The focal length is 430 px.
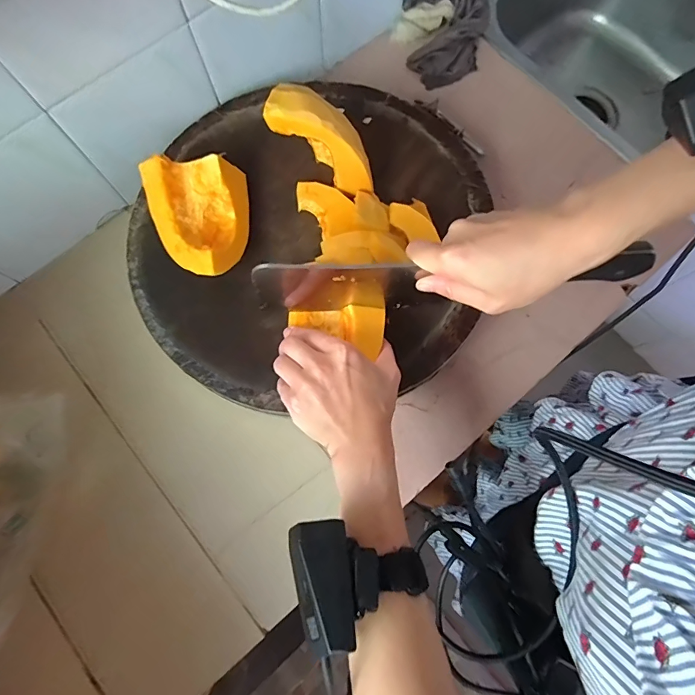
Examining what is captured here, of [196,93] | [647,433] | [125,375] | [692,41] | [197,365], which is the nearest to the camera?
[647,433]

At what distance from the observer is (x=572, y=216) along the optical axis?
0.255 m

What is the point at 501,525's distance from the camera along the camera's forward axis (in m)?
0.422

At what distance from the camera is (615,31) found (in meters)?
0.715

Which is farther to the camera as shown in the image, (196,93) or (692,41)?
(692,41)

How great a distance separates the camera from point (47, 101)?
364 mm

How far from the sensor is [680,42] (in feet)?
2.183

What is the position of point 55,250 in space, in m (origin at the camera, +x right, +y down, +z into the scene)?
(-0.334, -0.110, 0.489)

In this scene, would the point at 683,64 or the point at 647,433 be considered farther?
the point at 683,64

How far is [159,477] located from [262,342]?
0.187m

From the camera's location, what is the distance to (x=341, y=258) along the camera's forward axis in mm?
419

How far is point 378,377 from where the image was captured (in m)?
0.346

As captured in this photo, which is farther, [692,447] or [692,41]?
[692,41]

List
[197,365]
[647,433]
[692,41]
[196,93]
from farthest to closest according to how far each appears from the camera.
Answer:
[692,41]
[196,93]
[197,365]
[647,433]

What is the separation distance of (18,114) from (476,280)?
39.3 centimetres

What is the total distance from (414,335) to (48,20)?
0.388 metres

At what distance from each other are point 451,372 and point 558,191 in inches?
10.72

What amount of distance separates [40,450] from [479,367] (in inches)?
17.60

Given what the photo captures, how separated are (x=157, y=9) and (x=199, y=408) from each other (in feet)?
1.320

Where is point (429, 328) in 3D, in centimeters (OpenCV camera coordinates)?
(7.9, -1.8, 41.7)

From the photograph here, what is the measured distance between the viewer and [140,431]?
0.474 metres

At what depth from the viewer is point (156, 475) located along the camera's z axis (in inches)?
17.85

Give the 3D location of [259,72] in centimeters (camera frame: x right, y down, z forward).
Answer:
(-10.1, -31.8, 49.5)
